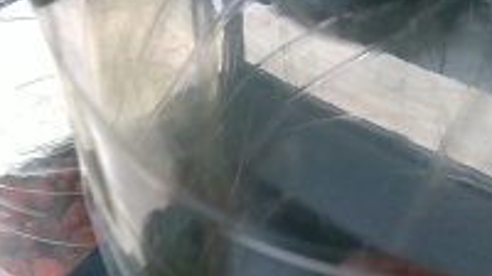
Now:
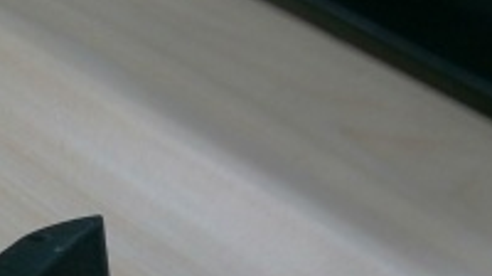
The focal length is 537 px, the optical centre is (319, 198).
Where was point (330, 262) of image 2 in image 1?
out of view
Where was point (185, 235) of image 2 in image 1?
out of view
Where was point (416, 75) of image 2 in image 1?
out of view
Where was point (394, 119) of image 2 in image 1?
out of view
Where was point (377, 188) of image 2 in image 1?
out of view
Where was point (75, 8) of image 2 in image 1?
out of view
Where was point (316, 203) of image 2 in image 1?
out of view
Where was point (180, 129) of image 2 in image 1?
out of view
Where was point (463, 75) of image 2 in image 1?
out of view
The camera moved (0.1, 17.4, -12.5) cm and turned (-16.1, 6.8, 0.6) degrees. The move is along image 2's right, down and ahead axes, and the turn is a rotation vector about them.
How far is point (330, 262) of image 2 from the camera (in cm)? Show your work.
Match in image 1: out of view, so can't triangulate
Depth by eye ≈ 21.1 cm
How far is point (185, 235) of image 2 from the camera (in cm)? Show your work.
Match in image 1: out of view, so can't triangulate
Depth by eye ≈ 20.8 cm
